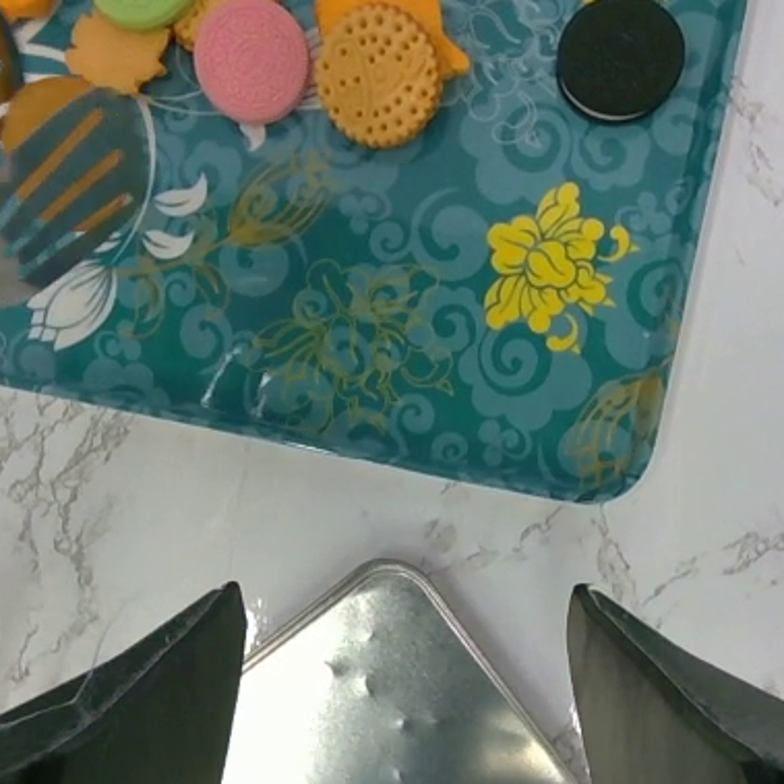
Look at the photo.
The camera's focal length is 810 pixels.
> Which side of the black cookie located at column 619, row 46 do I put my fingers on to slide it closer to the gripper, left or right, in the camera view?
right
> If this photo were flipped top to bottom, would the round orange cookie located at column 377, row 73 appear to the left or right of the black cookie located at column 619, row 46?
left
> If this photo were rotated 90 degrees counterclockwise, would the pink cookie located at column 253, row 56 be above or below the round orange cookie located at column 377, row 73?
below
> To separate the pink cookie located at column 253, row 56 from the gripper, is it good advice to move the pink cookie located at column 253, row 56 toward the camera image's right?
no
